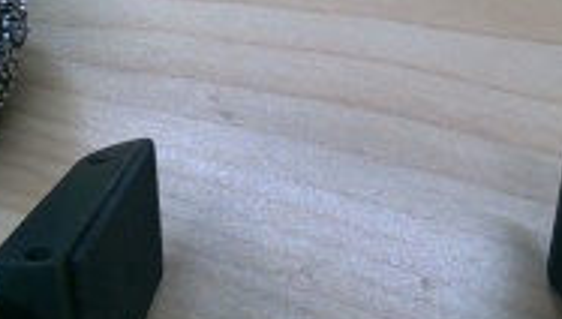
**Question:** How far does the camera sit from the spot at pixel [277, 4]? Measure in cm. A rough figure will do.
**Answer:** 13 cm

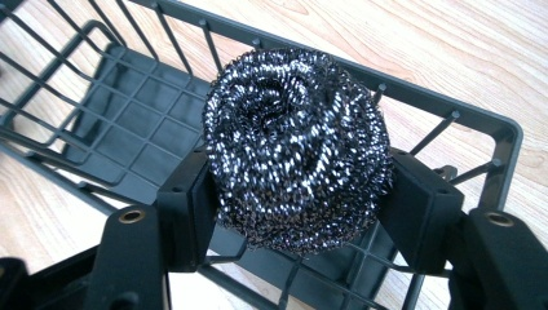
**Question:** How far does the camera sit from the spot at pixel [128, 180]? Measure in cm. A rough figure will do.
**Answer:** 19 cm

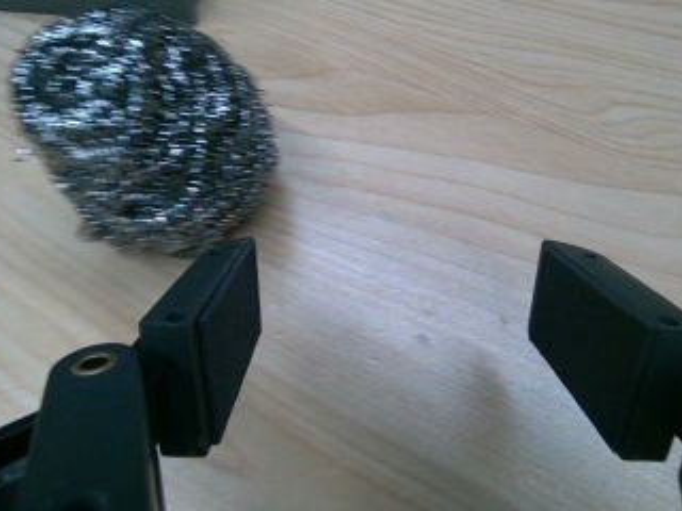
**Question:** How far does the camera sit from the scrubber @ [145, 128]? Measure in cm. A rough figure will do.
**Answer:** 10 cm

